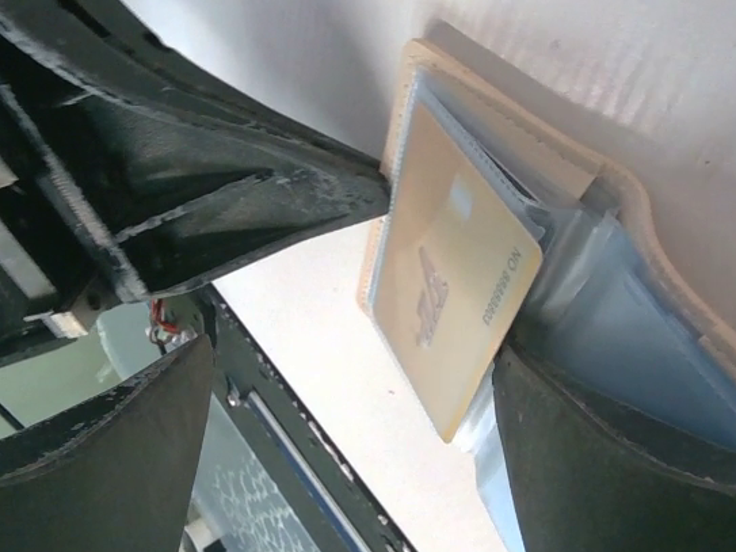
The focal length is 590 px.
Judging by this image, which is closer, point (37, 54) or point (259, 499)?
point (37, 54)

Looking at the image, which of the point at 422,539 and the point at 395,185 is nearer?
the point at 395,185

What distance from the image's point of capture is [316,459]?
330 mm

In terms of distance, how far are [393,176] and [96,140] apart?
84 millimetres

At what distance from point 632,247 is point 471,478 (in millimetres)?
123

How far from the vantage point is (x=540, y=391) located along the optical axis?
11.0cm

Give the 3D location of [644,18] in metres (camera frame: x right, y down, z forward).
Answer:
(0.049, -0.045, 0.104)

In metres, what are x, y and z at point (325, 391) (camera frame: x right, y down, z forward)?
(-0.021, 0.057, 0.286)

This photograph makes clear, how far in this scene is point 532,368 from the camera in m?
0.119

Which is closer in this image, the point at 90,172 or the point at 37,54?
the point at 37,54

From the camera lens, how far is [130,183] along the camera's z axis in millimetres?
171

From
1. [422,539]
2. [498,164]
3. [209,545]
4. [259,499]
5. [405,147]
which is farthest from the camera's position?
[209,545]

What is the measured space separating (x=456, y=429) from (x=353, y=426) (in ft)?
0.386

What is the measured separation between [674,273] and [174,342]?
0.413 m

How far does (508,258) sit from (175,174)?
0.323 feet

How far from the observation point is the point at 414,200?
0.159 metres

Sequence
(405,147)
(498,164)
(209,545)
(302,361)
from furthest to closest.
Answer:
(209,545), (302,361), (405,147), (498,164)

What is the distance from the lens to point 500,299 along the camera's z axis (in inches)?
5.30

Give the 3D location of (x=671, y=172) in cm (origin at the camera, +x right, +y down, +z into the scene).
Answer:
(5.7, -1.9, 11.0)

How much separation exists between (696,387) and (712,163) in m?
0.043

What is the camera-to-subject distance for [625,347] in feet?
0.405

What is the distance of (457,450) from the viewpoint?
0.211 m

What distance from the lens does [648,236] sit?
0.117m
